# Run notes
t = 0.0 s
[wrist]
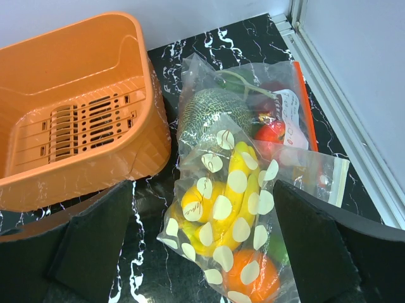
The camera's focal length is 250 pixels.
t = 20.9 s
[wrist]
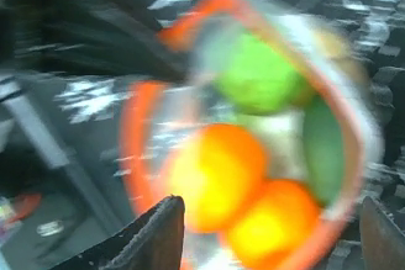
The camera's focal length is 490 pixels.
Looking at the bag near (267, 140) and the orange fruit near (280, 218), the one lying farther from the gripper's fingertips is the bag.
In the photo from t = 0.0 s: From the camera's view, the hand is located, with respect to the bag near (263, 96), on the left.
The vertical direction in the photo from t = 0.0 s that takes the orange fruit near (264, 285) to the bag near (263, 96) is up.
